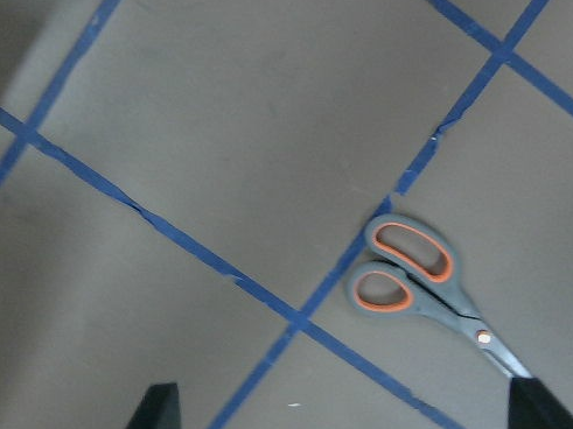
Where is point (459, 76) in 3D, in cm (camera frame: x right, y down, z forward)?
(12.1, -9.7, 37.4)

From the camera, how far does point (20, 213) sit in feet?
1.294

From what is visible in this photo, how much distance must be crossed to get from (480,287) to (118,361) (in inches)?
10.90

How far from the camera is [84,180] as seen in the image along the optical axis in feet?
1.278

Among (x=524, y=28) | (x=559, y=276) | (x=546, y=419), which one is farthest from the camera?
(x=559, y=276)

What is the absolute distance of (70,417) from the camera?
1.387ft

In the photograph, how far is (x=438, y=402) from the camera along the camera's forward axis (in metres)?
0.418

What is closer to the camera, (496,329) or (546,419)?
(546,419)

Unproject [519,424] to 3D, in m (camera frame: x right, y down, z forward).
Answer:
(0.060, 0.054, 0.139)

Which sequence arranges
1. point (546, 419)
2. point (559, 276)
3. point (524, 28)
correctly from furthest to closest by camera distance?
1. point (559, 276)
2. point (524, 28)
3. point (546, 419)

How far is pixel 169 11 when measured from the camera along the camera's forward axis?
1.208 ft

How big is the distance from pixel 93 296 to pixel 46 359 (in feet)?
0.206

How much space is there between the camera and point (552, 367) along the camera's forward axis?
0.412 m

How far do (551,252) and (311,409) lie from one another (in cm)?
21.6

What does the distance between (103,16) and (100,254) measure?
0.550 ft

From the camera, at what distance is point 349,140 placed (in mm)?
383

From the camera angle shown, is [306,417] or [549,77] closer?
[549,77]

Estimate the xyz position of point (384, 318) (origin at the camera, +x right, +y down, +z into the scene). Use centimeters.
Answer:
(7.3, 7.8, 40.7)

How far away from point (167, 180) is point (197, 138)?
3.7cm

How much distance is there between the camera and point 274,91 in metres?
0.377

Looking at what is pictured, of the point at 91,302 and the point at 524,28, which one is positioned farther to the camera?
the point at 91,302

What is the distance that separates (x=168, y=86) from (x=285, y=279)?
0.528 feet

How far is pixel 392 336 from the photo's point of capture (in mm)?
409
